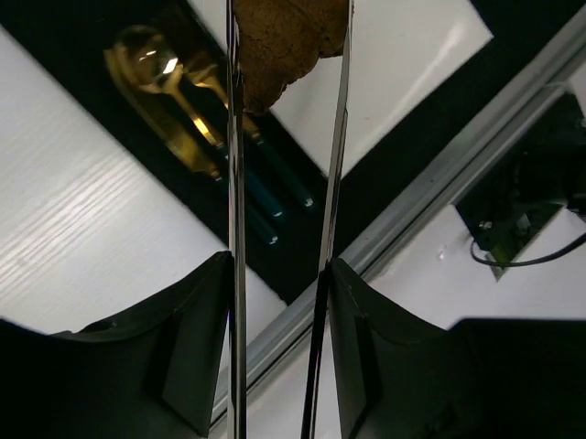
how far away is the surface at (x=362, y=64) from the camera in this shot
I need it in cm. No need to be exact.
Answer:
31 cm
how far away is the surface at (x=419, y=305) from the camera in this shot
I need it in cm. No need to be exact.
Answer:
39 cm
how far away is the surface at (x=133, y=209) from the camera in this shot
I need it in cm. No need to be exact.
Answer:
28 cm
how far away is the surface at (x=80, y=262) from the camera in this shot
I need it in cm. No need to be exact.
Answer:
28 cm
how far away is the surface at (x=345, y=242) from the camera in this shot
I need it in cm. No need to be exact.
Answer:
34 cm
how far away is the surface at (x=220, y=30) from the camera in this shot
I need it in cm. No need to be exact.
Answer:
26 cm
